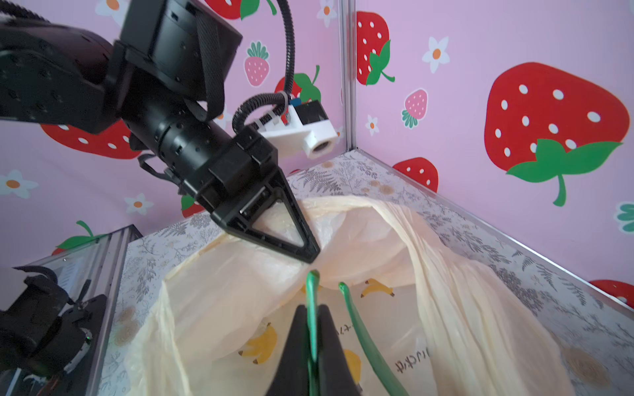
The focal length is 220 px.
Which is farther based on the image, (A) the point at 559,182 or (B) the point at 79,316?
(B) the point at 79,316

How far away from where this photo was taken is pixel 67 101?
0.156 meters

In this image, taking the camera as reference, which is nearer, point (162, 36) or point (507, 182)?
point (162, 36)

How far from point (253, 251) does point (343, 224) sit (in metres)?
0.085

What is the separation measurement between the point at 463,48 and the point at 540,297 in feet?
1.386

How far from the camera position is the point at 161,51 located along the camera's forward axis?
164 millimetres

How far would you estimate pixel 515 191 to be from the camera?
1.379ft

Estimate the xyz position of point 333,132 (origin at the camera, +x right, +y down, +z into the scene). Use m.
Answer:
(0.020, -0.057, 0.221)

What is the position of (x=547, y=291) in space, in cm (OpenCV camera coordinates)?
(37.0, 14.6, 35.0)

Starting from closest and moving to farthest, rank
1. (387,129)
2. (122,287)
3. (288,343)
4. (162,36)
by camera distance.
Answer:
(288,343) < (162,36) < (122,287) < (387,129)

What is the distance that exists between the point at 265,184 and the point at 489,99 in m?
0.457

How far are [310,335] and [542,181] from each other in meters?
0.500

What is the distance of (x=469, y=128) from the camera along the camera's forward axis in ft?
1.504

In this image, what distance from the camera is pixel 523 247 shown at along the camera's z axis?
41.5 centimetres

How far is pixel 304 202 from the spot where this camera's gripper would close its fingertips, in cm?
12.0

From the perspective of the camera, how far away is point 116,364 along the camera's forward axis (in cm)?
35.0

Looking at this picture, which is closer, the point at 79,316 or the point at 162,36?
the point at 162,36

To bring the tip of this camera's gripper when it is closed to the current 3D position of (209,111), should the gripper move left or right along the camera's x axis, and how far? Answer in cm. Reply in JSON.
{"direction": "left", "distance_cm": 8.8}

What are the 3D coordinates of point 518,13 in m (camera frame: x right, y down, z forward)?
(0.314, -0.256, 0.338)

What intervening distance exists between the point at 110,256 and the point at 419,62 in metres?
0.846

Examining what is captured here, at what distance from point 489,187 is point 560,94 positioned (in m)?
0.182

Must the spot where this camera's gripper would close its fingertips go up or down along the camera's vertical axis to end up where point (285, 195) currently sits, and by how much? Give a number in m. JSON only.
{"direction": "up", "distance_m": 0.048}

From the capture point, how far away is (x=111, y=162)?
0.531 m

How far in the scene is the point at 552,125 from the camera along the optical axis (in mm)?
347

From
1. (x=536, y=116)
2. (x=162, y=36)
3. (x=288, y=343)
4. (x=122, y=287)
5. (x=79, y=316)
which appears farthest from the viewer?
(x=122, y=287)

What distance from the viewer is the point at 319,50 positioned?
64.5 cm

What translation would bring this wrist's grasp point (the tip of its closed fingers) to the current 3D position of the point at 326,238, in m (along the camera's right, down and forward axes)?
(0.012, -0.012, 0.107)
